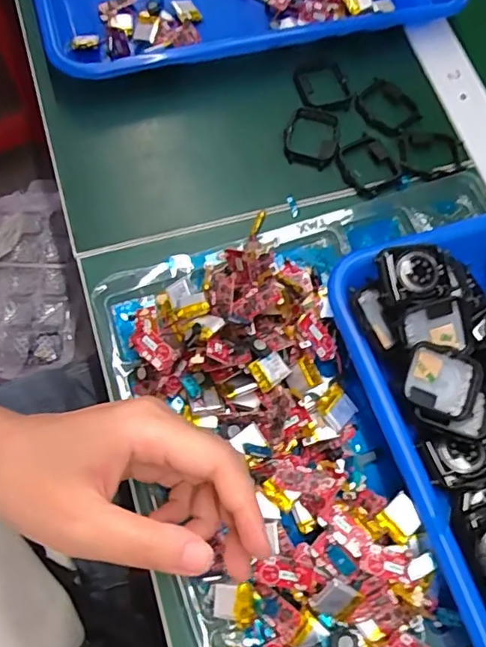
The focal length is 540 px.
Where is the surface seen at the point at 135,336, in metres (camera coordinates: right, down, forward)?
(-0.061, 0.007, 0.312)

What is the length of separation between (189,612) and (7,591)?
12.1 centimetres

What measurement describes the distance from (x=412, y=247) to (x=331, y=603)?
198mm

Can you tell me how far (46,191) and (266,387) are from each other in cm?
82.0

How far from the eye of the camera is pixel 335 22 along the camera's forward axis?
1.353 feet

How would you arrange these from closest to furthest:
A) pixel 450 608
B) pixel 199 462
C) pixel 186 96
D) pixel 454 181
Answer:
1. pixel 199 462
2. pixel 450 608
3. pixel 454 181
4. pixel 186 96

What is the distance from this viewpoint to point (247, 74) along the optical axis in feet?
1.389

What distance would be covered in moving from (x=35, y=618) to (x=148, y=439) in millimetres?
194

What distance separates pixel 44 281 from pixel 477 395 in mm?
758

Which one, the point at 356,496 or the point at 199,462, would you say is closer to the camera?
the point at 199,462

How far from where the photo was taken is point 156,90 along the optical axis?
0.427 metres

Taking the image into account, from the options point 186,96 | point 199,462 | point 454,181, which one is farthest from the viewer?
point 186,96

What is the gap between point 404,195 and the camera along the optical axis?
37.6cm

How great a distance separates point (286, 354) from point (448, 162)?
20.7 cm

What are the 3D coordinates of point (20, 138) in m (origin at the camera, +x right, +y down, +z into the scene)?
(-0.522, -0.434, 1.286)

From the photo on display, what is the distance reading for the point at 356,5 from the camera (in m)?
0.429

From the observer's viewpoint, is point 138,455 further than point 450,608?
No

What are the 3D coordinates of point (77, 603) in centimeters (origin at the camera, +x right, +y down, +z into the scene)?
(-11.8, 20.0, 39.0)

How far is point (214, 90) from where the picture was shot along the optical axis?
422mm

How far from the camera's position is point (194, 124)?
0.406 m

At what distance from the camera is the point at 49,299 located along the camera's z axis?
0.887 metres

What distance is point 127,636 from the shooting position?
38.2 centimetres

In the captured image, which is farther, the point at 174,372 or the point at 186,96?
the point at 186,96
